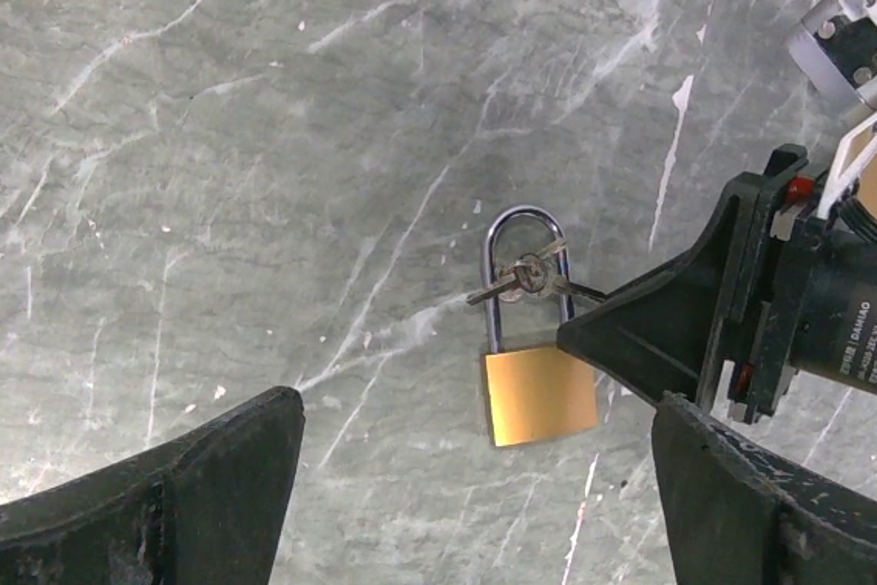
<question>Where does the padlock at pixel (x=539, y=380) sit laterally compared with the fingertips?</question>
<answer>Right: 0.023 m</answer>
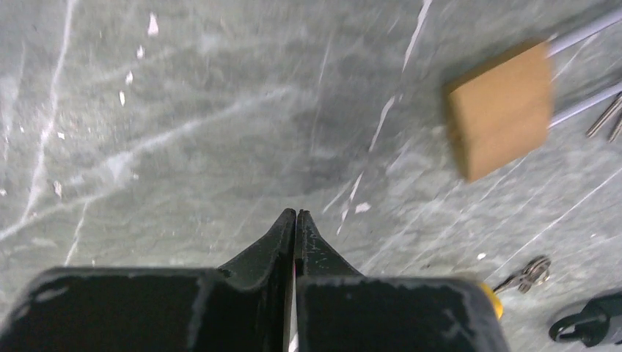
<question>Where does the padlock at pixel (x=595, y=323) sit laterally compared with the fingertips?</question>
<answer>Right: 0.273 m</answer>
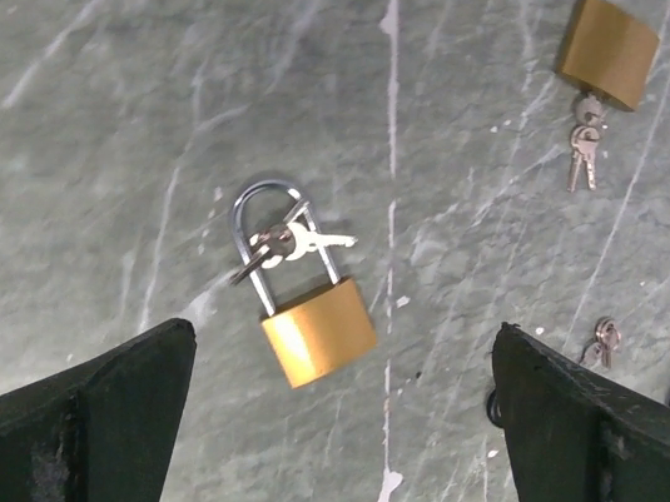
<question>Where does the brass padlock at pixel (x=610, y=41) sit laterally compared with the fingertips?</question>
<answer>Right: 0.158 m</answer>
